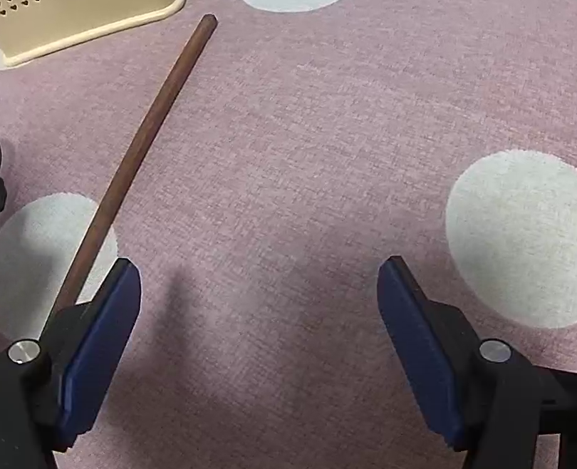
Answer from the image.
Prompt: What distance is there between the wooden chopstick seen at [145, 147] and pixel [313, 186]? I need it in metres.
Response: roughly 0.075 metres

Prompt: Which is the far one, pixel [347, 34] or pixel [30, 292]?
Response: pixel [347, 34]

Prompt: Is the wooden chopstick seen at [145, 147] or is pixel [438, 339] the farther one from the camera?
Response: the wooden chopstick seen at [145, 147]

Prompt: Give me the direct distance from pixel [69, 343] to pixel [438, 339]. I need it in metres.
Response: roughly 0.075 metres

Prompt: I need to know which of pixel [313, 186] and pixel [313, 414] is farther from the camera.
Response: pixel [313, 186]

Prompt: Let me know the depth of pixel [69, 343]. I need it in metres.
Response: roughly 0.081 metres

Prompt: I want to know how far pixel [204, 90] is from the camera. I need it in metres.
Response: roughly 0.189 metres

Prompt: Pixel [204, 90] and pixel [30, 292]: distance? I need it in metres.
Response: roughly 0.117 metres

